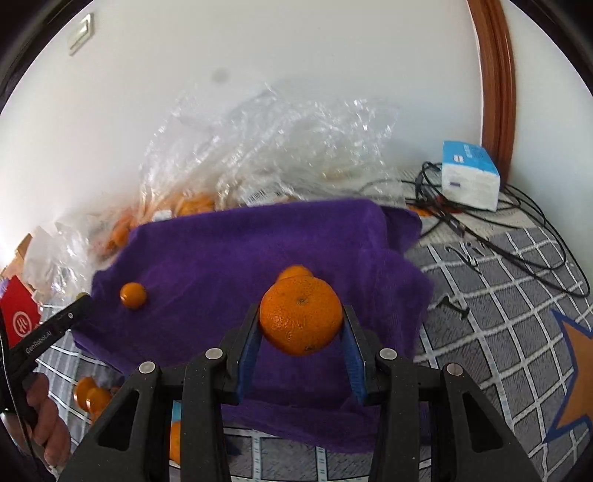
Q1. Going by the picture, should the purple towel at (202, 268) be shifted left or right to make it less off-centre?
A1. right

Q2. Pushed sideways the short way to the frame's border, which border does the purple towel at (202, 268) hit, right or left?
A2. left

